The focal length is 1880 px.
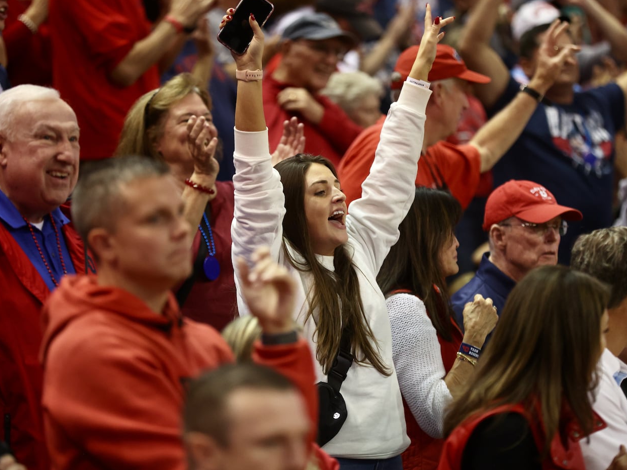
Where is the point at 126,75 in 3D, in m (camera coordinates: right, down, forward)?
(-0.90, -0.77, 9.04)

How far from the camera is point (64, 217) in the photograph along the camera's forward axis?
6.35 m

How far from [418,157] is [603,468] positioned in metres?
1.71

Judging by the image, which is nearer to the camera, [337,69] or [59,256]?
[59,256]

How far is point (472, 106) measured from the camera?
41.0ft

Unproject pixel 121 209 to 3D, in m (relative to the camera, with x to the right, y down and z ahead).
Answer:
(-0.41, -0.05, 4.02)

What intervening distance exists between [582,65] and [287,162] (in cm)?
825

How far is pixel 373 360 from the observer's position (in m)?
5.78

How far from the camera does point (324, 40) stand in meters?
9.97

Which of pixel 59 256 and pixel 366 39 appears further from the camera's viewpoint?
pixel 366 39

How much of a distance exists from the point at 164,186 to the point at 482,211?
7.57 meters

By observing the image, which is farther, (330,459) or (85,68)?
(85,68)

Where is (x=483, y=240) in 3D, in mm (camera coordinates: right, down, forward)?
(1054, 31, 11662)

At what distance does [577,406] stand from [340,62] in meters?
8.20

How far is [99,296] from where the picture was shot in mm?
3986

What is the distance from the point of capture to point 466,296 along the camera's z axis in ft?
24.6

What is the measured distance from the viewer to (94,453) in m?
3.74

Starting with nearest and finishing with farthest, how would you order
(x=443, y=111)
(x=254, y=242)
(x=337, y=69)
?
(x=254, y=242)
(x=443, y=111)
(x=337, y=69)

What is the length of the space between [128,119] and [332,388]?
214cm

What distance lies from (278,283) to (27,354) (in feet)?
5.59

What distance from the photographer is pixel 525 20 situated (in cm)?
1265

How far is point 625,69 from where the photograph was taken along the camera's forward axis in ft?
49.4

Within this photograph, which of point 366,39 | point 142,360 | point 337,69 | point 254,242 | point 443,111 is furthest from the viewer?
point 366,39
